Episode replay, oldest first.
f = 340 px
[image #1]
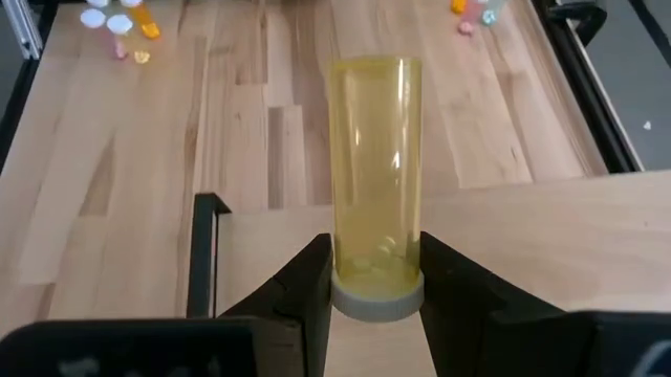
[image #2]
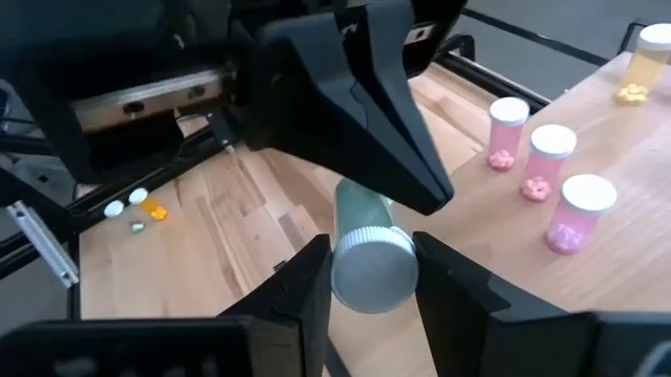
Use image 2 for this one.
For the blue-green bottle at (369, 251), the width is 0.9 inches.
